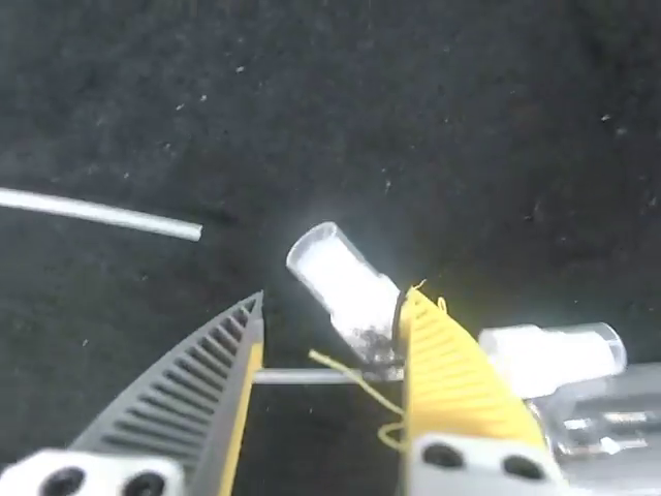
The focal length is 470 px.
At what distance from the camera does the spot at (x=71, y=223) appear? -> 0.144 m
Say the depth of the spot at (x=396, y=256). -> 0.152 m
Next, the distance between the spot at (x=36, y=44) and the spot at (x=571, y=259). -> 0.167 m
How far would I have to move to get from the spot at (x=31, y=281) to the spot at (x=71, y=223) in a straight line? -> 0.027 m
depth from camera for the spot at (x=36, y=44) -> 0.119 m
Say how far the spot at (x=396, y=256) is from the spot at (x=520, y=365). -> 0.051 m
